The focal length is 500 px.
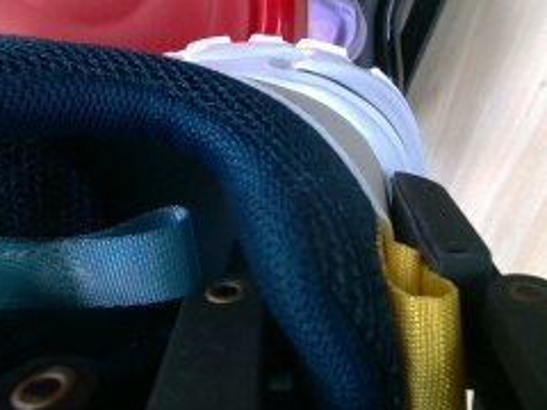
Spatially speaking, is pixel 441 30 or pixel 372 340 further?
pixel 441 30

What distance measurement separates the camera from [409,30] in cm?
45.3

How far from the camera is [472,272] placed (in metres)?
0.076

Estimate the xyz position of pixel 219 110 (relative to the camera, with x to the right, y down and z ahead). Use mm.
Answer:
(-8, -14, 75)

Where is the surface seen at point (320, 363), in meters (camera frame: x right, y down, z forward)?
(0.006, 0.022, 0.068)

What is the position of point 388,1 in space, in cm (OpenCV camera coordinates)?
(8.8, -15.6, 36.6)

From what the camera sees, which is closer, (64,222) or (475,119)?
(64,222)

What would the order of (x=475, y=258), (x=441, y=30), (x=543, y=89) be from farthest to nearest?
(x=441, y=30)
(x=543, y=89)
(x=475, y=258)

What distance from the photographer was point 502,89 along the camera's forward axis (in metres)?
0.438

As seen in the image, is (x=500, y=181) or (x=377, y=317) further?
(x=500, y=181)

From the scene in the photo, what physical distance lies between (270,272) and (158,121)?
29 mm

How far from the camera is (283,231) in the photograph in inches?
2.79

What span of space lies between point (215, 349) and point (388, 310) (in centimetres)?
2.6

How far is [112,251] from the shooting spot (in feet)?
0.297

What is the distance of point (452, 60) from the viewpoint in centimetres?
45.2

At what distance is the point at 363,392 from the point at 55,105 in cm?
6.1

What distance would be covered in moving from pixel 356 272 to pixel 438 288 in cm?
1.4

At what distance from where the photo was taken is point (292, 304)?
2.73 inches

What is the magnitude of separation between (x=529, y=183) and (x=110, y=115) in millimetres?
445

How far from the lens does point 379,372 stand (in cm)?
6.9

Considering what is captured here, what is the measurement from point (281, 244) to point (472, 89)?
1.429 ft

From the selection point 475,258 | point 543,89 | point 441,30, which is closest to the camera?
point 475,258

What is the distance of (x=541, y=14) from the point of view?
16.39 inches
